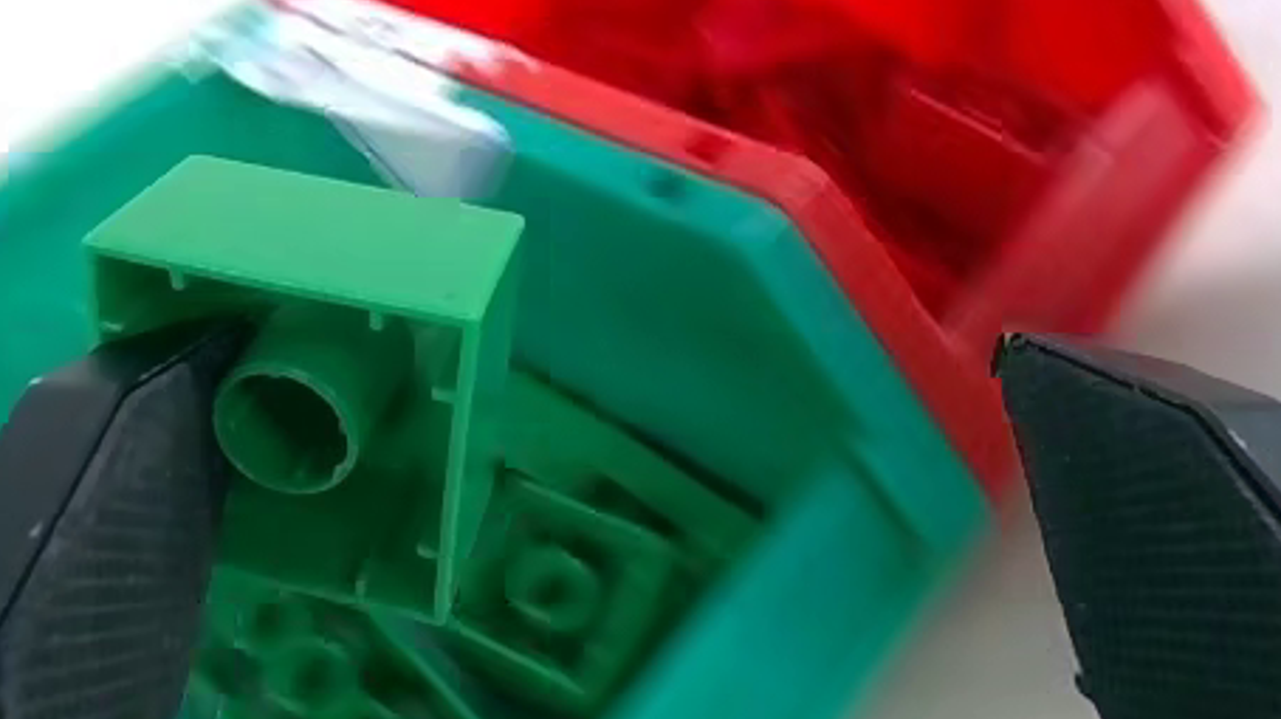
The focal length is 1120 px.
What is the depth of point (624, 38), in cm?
27.0
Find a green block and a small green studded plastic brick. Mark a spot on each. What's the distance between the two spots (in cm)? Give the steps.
Green block: at (359, 401), depth ≈ 9.2 cm
Small green studded plastic brick: at (334, 717), depth ≈ 17.3 cm
Gap in the image plane ≈ 6.0 cm
Depth gap = 17.3 - 9.2 = 8.1 cm
Distance = √(gap in the image plane² + depth gap²) = √(6.0² + 8.1²) = 10.1 cm
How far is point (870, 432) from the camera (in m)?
0.160
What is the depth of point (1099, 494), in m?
0.084
